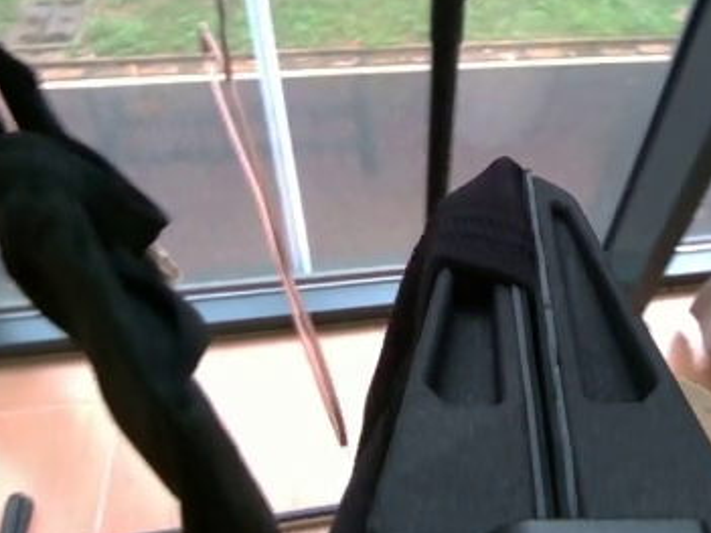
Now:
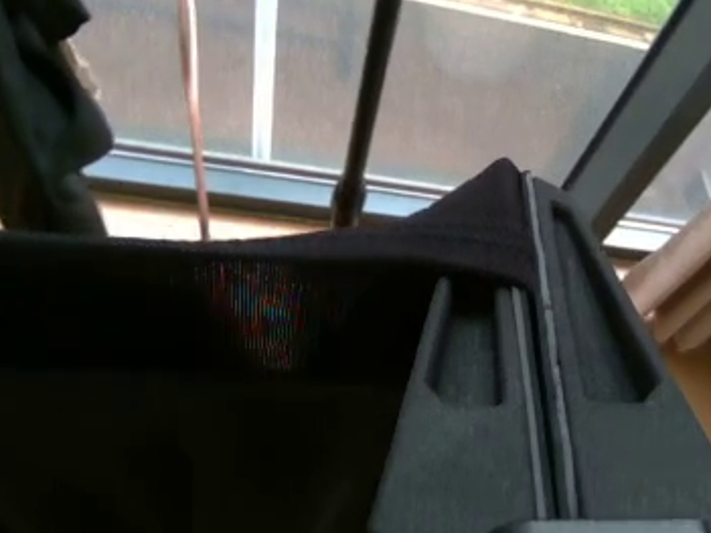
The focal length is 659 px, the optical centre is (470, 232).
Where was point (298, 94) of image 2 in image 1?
[329, 195]
